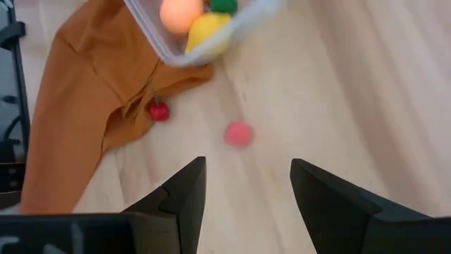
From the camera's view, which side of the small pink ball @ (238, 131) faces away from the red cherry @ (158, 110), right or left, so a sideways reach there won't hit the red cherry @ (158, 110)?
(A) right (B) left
(A) right
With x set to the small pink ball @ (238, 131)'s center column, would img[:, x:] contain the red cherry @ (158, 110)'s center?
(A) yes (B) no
(B) no
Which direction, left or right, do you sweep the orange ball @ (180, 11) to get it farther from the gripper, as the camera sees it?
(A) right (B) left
(B) left
